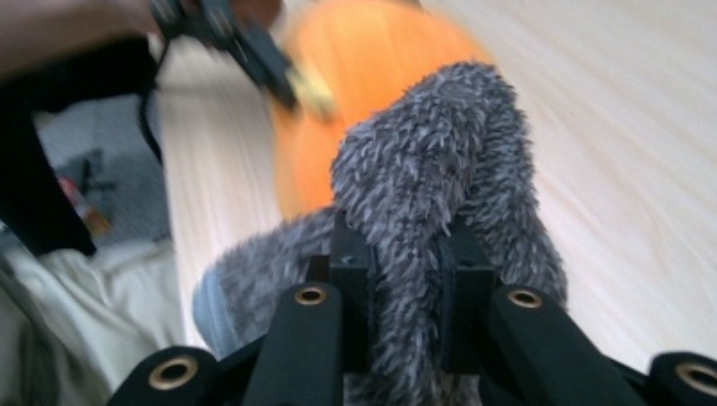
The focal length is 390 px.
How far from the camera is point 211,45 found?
0.524ft

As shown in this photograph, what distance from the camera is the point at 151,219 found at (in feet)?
3.83

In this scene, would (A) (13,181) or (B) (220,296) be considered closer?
(B) (220,296)

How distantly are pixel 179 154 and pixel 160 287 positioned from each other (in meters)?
0.12

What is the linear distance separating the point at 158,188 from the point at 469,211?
52.61 inches

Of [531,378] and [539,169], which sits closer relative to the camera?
[531,378]

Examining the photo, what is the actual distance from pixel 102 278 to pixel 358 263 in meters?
0.35

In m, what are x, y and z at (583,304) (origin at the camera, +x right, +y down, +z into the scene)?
(0.108, 0.049, 0.186)

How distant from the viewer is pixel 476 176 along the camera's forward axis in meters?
0.10

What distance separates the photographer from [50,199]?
0.41 metres

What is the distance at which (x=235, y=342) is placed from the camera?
87 mm

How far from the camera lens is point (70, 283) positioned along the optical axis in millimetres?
327

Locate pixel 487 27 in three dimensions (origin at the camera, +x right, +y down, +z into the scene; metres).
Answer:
(0.114, -0.156, 0.345)

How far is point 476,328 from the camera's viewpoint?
74 millimetres

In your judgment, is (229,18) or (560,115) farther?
(560,115)

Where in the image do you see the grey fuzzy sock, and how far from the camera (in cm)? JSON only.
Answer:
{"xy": [433, 179], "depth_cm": 8.8}

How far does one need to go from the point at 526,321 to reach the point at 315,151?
0.309 feet

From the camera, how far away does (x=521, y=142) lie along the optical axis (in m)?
0.11
